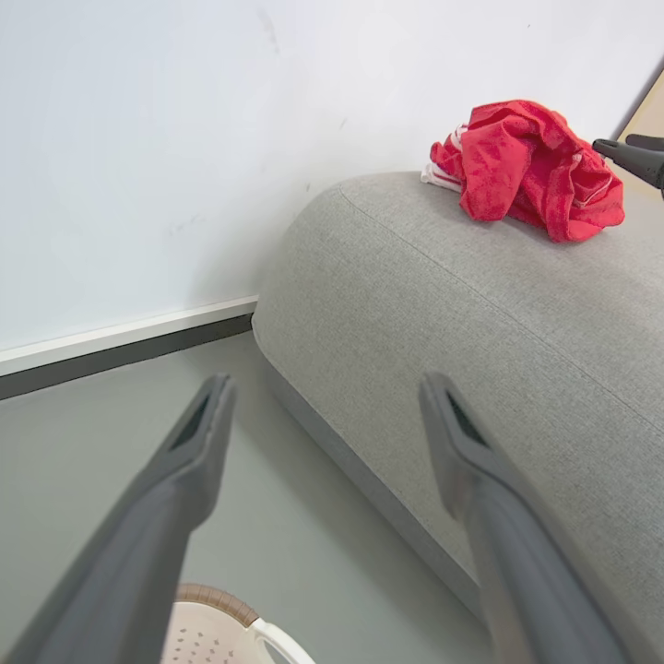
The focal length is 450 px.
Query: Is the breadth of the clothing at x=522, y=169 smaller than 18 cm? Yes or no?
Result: yes
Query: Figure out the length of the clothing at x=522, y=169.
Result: 20 cm
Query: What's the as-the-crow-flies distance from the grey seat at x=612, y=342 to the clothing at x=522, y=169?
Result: 19 cm
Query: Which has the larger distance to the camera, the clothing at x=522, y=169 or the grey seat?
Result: the clothing
